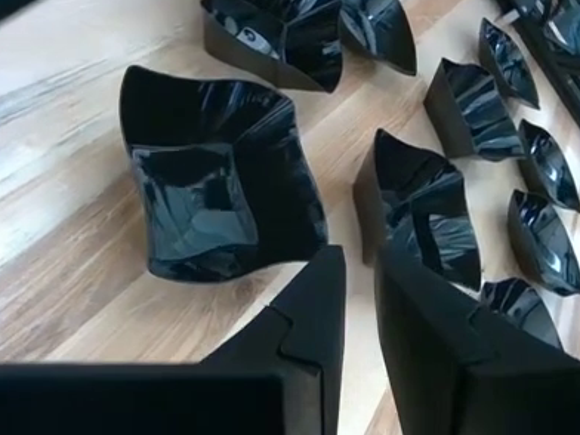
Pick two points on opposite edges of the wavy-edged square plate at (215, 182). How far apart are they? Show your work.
Actual size ≈ 8.3 cm
Opposite edges: (205, 80), (242, 275)
Size in the image = √((242 - 205)² + (275 - 80)²) = 198 px
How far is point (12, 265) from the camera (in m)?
0.162
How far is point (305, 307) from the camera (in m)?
0.074
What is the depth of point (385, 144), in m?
0.273
